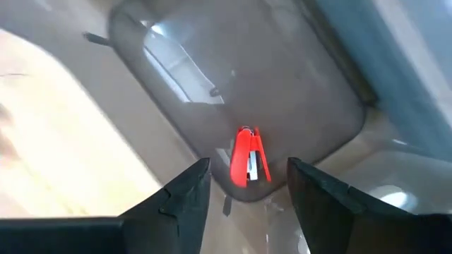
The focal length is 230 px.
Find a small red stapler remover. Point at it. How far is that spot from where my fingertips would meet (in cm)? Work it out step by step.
Where the fingertips would meet: pixel (251, 166), depth ~ 10.9 cm
Small red stapler remover: pixel (248, 145), depth ~ 14.4 cm
Ahead = object depth - fingertip depth = 14.4 - 10.9 = 3.5 cm
Right of the fingertips ~ 0.2 cm
Down from the fingertips ~ -0.7 cm
Total distance = sqrt(ahead**2 + right**2 + down**2) = sqrt(3.5**2 + 0.2**2 + (-0.7)**2) = 3.6 cm
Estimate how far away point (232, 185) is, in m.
0.172
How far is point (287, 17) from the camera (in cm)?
15.1
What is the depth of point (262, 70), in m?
0.157
